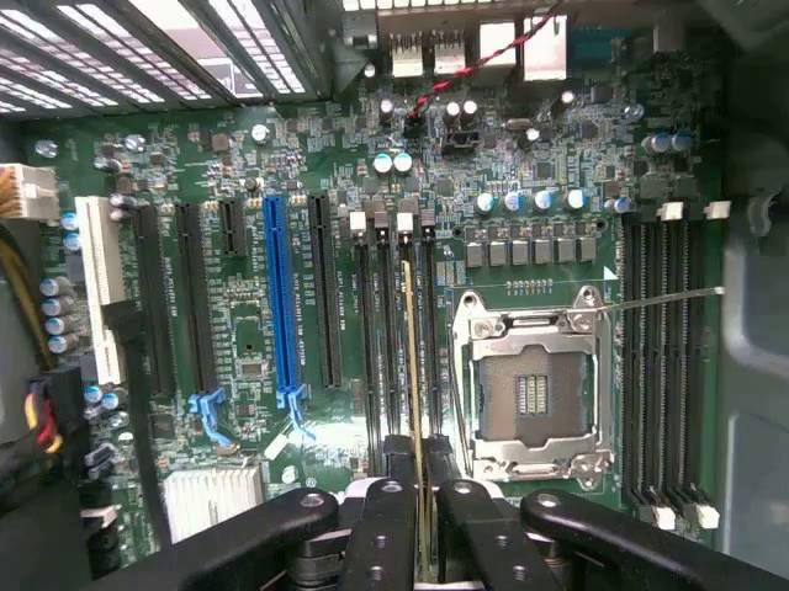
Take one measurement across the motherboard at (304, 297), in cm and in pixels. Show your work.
True size: about 32.3 cm
Edge pixels: (45, 308), (719, 282)
Size in pixels = sqrt((719 - 45)^2 + (308 - 282)^2) = 675 px
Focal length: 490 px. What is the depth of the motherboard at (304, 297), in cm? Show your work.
Depth = focal length * true size / size in pixels = 490 * 32.3 / 675 = 23.4 cm
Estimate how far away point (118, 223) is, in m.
0.228
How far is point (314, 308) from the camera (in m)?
0.234
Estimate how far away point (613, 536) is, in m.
0.088
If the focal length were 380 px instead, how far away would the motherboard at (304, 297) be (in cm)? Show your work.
Depth = focal length * true size / size in pixels = 380 * 32.3 / 675 = 18.2 cm
